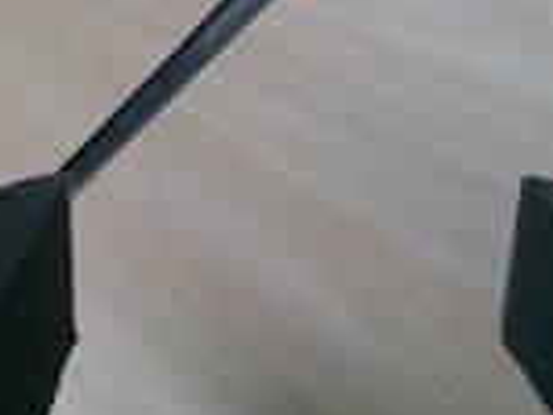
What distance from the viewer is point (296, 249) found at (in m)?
0.146

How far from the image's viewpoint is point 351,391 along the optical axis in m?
0.133

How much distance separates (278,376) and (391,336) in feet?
0.066

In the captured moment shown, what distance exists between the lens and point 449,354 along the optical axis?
5.22 inches

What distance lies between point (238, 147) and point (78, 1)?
60 mm

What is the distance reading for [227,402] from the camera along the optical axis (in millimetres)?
137

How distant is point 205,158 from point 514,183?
0.058 meters

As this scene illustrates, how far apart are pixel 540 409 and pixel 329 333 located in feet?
0.114

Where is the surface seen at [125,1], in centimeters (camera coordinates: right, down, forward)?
(-3.5, -4.8, 18.0)

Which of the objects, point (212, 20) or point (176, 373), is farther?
point (212, 20)

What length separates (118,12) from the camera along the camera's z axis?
180 mm

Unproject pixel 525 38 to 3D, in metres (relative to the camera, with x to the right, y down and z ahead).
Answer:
(0.047, -0.033, 0.155)

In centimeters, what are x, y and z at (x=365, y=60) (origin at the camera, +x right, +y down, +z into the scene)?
(1.8, -3.0, 16.0)

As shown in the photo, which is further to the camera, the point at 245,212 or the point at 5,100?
the point at 5,100

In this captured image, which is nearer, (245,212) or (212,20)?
(245,212)

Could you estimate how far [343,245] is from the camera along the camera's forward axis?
14.4 centimetres

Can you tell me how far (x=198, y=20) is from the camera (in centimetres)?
17.4

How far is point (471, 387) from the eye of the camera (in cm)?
13.0

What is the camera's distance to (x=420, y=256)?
0.461 feet
